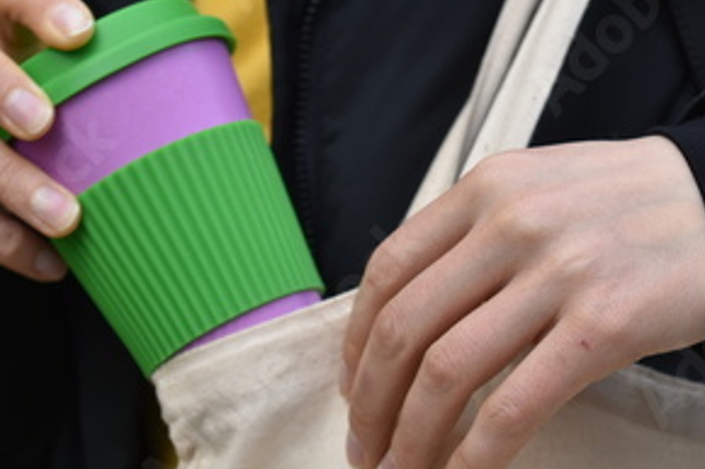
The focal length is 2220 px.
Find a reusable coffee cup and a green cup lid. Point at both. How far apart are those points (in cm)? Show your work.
Reusable coffee cup: pixel (168, 181), depth ~ 79.2 cm
Green cup lid: pixel (122, 44), depth ~ 79.2 cm
Difference across the image ~ 5.1 cm
Depth difference = 79.2 - 79.2 = 0.0 cm
Straight-line distance = sqrt(difference across the image**2 + depth difference**2) = sqrt(5.1**2 + 0.0**2) = 5.1 cm
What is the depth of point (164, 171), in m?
0.79
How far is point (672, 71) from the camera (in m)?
0.80
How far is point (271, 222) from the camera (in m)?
0.80
